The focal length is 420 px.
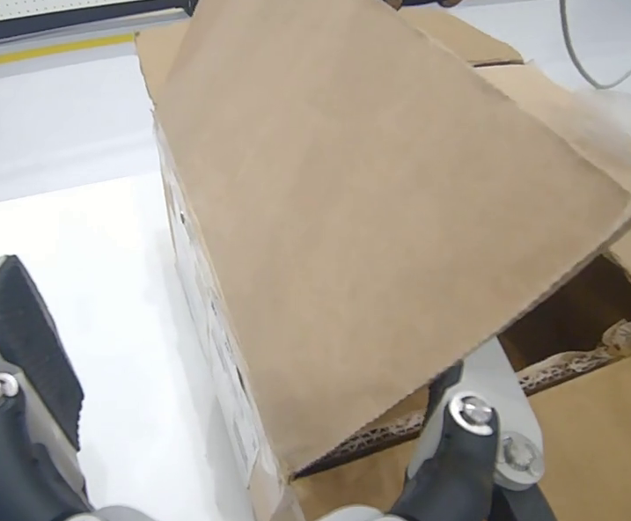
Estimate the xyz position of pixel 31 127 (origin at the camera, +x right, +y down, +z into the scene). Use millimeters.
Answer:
(-1054, -508, 1401)

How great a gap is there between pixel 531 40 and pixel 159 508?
2.85m

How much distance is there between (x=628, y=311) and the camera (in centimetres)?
25.4

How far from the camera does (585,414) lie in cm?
17.6

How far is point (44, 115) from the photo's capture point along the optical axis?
1458 mm

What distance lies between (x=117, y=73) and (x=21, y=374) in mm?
2004

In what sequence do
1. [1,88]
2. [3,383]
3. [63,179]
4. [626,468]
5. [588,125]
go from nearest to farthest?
1. [3,383]
2. [626,468]
3. [588,125]
4. [63,179]
5. [1,88]

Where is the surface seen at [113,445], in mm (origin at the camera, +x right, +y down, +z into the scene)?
(-142, 133, 274)

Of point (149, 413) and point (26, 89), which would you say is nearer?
point (149, 413)

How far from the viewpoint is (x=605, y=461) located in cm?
16.6

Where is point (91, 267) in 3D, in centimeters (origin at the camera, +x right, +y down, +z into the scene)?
(-20.7, 0.7, 36.3)

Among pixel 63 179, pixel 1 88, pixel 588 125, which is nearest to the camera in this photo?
pixel 588 125

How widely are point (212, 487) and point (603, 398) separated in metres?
0.23

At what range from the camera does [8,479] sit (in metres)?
0.06

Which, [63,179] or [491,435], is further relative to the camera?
[63,179]

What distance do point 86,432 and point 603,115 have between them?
437mm

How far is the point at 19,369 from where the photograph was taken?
0.232 ft

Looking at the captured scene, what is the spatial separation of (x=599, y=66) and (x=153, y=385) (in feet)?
9.28

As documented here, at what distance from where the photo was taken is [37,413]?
70mm

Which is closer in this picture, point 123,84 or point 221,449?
point 221,449

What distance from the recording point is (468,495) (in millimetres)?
74

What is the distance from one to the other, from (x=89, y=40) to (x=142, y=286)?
208.1 cm

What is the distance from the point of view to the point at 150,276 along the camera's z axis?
369 mm
